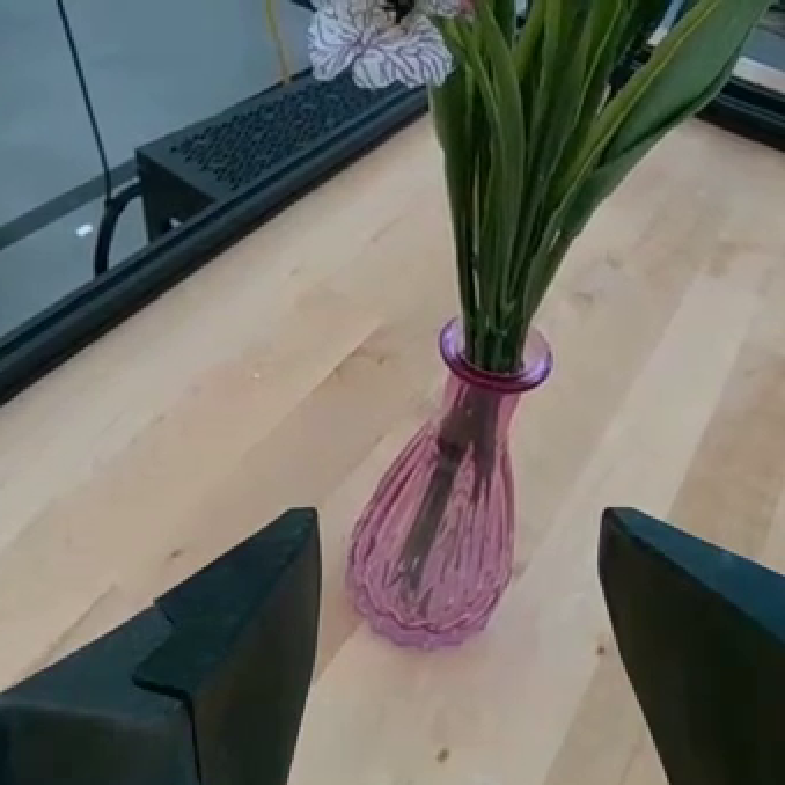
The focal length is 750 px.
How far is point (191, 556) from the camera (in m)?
0.338
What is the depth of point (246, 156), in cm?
105.1
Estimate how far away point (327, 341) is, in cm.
44.1
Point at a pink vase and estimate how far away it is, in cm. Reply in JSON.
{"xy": [445, 522], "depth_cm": 27.9}
